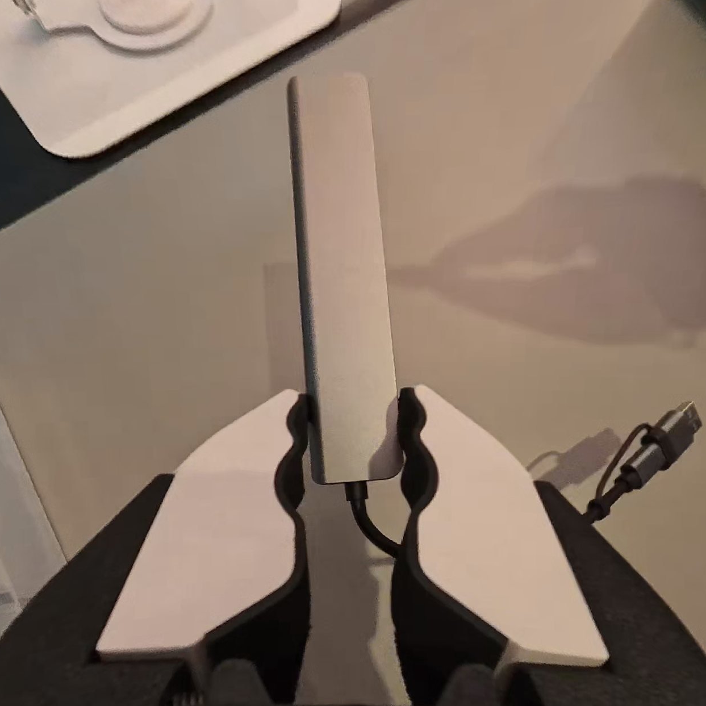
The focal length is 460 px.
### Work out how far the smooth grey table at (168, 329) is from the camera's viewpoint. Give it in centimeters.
Around 26.5 centimeters.

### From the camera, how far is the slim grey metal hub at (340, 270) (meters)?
Close to 0.151 meters.

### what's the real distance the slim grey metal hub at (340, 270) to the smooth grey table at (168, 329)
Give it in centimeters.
roughly 15.2 centimeters

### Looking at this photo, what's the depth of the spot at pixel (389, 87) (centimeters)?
Around 33.0 centimeters.

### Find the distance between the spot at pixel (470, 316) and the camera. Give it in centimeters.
It's roughly 26.3 centimeters from the lens.

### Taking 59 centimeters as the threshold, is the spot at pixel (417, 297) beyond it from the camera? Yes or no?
No.

